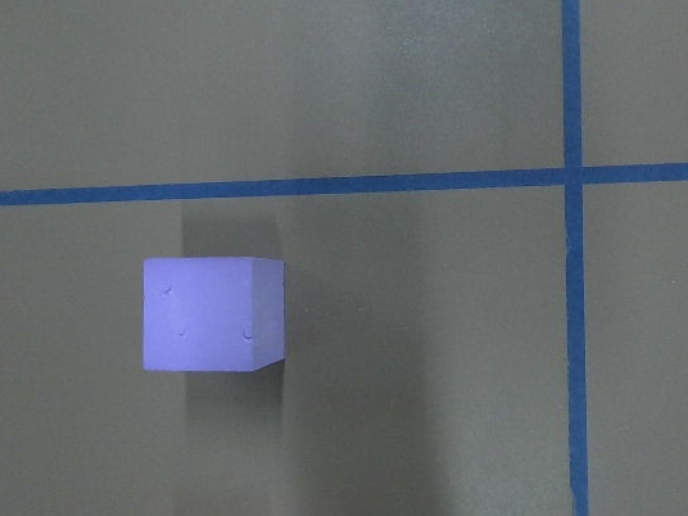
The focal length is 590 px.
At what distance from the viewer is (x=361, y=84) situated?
1.201 feet

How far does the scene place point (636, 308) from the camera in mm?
332

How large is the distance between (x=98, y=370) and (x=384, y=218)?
0.21 metres

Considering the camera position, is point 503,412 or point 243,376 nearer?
point 503,412

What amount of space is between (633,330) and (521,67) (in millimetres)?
167

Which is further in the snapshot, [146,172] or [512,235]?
[146,172]

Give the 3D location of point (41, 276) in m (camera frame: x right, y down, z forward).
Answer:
(-0.201, 0.012, 0.400)

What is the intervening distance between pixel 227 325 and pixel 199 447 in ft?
0.36

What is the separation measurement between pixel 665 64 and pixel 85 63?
1.186 ft

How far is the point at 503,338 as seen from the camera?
345mm

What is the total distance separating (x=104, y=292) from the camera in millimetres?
392

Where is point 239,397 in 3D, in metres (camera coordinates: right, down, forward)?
(-0.066, 0.088, 0.373)

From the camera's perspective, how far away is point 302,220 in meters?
0.37

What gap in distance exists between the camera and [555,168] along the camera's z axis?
0.34 meters

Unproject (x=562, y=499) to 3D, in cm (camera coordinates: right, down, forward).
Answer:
(12.7, 14.0, 33.5)

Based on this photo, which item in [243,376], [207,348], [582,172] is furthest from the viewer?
[243,376]

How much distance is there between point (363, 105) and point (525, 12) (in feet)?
0.36

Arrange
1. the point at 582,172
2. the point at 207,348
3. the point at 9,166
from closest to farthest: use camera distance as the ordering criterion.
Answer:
the point at 207,348 → the point at 582,172 → the point at 9,166

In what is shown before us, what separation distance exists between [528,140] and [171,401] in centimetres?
27.3

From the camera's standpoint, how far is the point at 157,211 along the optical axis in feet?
1.27

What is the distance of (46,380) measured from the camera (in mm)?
397

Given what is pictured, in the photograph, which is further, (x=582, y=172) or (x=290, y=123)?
(x=290, y=123)

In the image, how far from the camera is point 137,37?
15.51 inches
